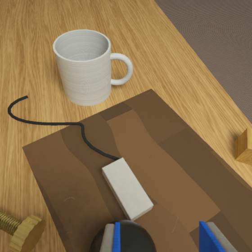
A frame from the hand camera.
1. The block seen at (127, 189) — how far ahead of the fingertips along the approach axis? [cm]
15.7
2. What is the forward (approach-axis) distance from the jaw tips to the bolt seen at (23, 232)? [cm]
10.9
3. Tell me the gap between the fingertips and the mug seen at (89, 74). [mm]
255
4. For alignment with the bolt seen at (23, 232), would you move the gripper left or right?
left
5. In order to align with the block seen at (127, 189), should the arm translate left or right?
left
